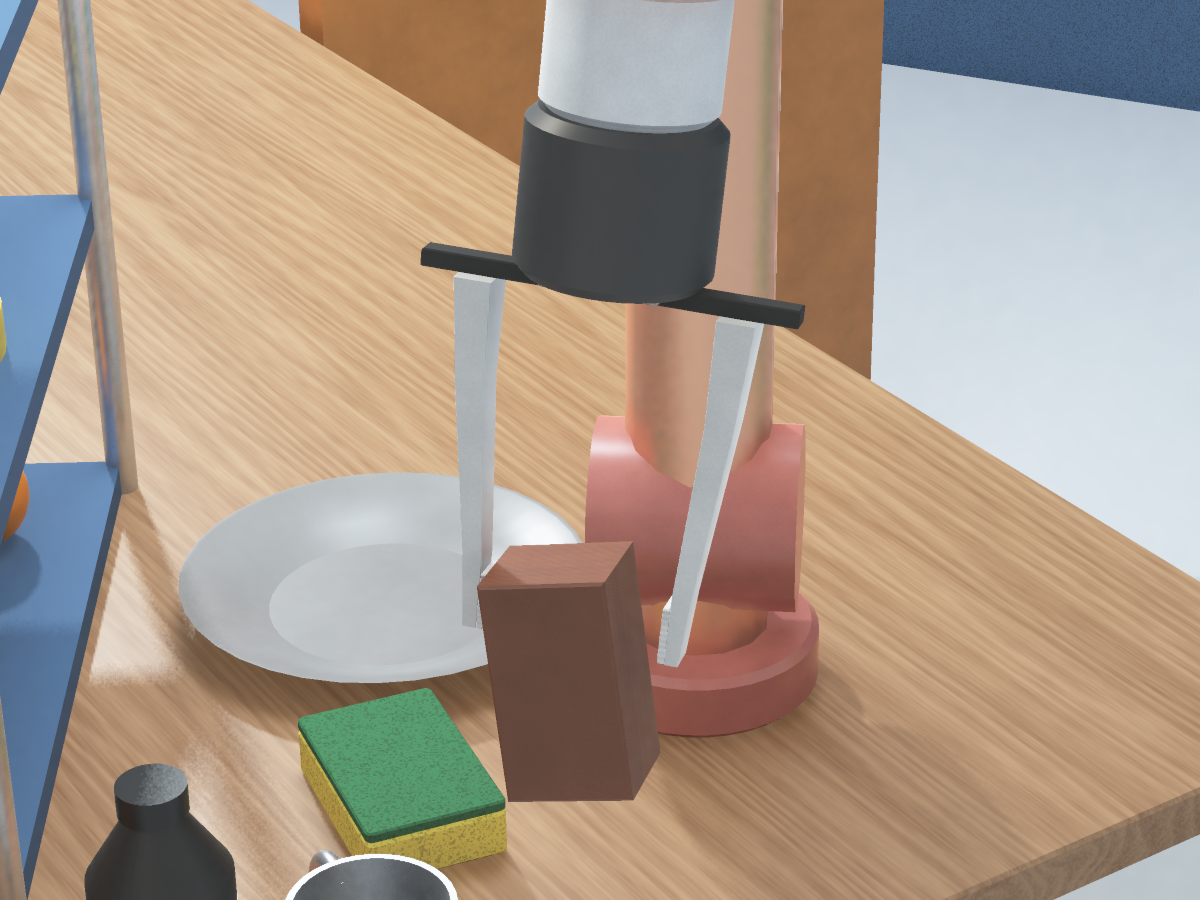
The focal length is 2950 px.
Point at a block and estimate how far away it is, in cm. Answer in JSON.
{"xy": [569, 672], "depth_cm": 94.8}
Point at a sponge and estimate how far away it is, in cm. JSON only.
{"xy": [403, 781], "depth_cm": 141.3}
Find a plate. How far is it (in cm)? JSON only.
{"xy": [352, 577], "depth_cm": 163.3}
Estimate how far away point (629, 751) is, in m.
0.956
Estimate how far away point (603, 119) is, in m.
0.879
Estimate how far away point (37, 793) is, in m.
1.431
